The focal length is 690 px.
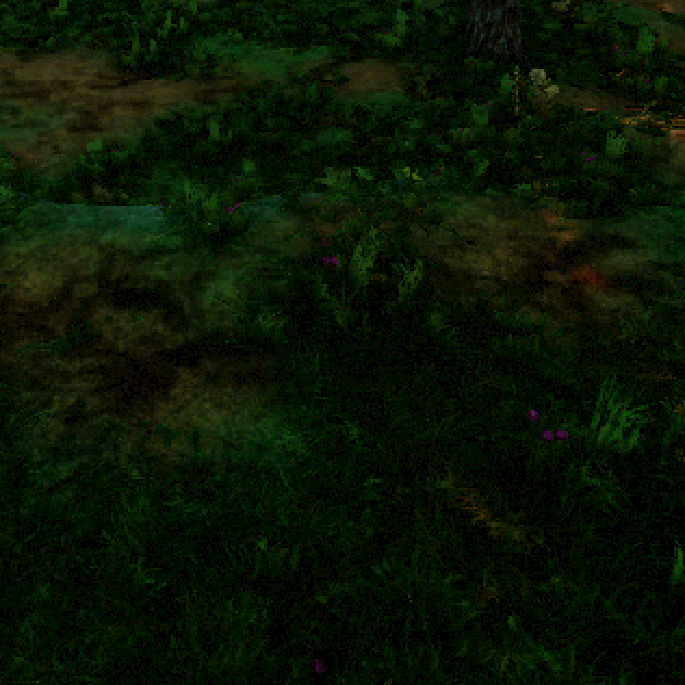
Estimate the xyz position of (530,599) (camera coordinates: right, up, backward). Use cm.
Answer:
(68, -94, -290)

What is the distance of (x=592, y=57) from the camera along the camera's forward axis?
999 cm

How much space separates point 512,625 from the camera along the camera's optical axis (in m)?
2.69

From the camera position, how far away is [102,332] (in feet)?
13.2

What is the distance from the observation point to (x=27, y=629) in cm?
273

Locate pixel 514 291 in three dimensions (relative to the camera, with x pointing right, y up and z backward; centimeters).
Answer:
(103, 34, -441)

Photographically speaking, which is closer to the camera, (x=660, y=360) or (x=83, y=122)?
(x=660, y=360)

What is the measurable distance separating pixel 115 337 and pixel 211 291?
63 centimetres

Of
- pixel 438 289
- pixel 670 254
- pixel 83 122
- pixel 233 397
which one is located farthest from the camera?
pixel 83 122

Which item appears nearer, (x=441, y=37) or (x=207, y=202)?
(x=207, y=202)

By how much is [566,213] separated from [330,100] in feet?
16.4

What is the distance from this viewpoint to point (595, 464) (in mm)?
3253

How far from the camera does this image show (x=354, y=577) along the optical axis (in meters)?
2.87

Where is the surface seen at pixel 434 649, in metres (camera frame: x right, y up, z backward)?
(0.31, -1.08, -2.75)

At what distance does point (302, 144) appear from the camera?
8162 millimetres

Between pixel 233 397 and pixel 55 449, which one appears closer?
pixel 55 449

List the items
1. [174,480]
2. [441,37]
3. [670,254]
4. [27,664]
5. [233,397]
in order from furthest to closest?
[441,37] > [670,254] > [233,397] > [174,480] > [27,664]

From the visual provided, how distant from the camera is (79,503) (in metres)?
3.18

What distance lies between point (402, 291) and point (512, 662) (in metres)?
1.80

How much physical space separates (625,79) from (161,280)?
7.35m

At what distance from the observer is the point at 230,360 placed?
3887 mm

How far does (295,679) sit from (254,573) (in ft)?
1.48

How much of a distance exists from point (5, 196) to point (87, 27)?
770cm
